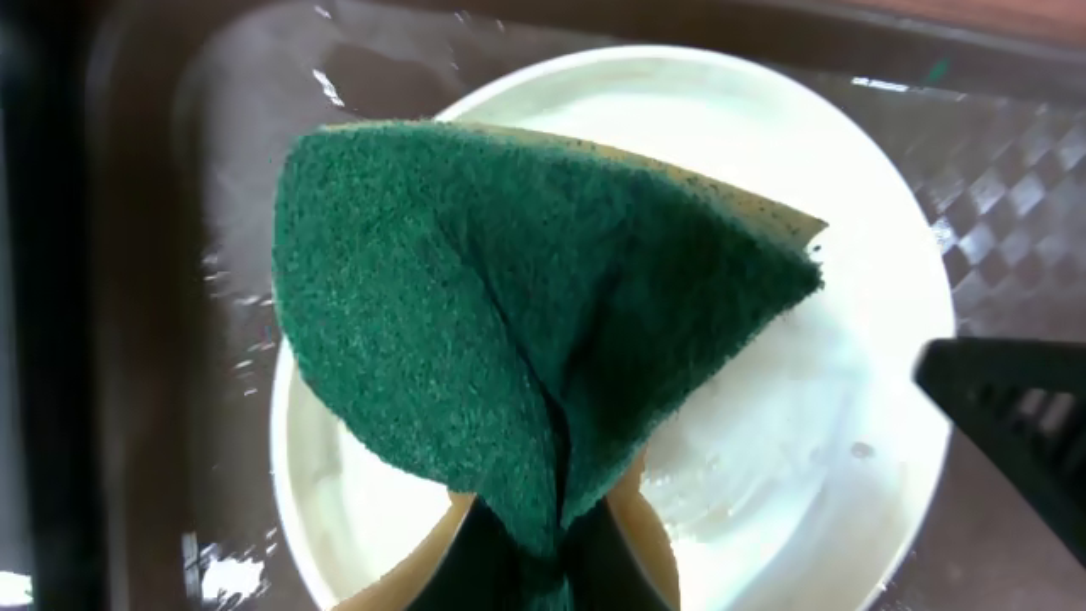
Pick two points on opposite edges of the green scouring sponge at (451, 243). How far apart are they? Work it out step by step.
Physical span: about 6.4 cm
Edges: (297, 144), (686, 396)
Span in the image = sqrt((686 - 297)^2 + (396 - 144)^2) = 463 px
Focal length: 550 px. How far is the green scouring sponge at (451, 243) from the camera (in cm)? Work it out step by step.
Depth = focal length * physical span / span in the image = 550 * 6.4 / 463 = 7.6 cm
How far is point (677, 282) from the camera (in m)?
0.070
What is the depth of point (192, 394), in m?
0.135
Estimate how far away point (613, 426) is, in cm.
7.4
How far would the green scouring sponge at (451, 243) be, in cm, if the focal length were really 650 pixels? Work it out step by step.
Depth = focal length * physical span / span in the image = 650 * 6.4 / 463 = 9.0 cm
